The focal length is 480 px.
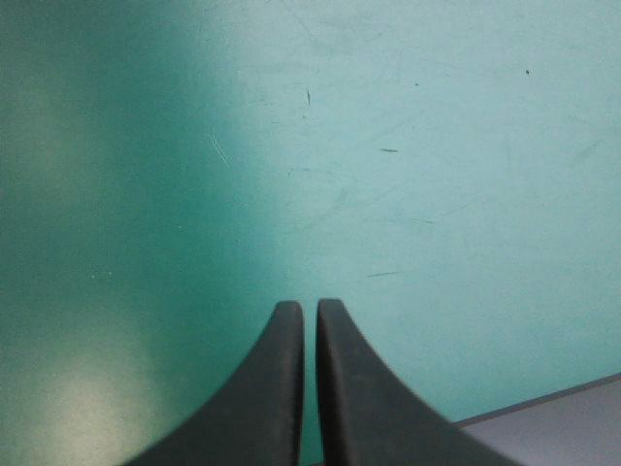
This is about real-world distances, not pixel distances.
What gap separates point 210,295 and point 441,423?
167 millimetres

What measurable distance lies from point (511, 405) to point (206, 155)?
7.13 inches

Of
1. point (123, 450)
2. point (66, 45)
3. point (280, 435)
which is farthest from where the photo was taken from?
point (66, 45)

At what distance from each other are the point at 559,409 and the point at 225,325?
14.9 centimetres

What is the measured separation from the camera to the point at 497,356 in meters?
0.215

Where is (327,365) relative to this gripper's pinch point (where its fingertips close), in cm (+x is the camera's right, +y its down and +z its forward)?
(0.2, -0.2, -3.0)

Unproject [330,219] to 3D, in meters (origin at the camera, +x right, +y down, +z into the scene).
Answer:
(0.011, 0.005, 0.233)

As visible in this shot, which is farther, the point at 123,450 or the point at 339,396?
the point at 123,450

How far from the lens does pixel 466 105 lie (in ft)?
0.819

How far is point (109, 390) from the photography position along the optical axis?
0.211 meters

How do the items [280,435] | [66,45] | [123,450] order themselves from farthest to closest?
[66,45] → [123,450] → [280,435]

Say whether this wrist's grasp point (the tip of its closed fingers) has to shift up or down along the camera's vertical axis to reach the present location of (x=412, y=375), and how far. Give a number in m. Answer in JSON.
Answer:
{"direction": "down", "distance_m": 0.042}

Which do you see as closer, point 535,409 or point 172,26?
point 535,409

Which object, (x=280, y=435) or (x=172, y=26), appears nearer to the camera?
(x=280, y=435)

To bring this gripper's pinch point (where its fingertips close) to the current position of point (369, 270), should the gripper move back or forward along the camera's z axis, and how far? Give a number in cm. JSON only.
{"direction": "forward", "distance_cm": 10.6}

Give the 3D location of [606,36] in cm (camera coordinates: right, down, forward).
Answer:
(16.1, -9.3, 26.1)

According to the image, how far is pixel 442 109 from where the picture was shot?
0.817ft

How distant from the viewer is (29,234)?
0.230 meters

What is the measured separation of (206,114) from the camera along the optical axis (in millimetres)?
248

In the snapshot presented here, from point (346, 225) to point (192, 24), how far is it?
139 millimetres

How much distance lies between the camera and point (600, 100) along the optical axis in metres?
0.250

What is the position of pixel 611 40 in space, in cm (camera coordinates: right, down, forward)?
(16.4, -9.1, 26.0)

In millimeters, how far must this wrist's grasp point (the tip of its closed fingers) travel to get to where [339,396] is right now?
44

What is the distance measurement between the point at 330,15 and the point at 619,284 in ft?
0.648

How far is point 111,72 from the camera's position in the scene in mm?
255

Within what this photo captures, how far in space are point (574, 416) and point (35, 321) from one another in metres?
0.240

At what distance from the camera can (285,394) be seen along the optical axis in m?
0.076
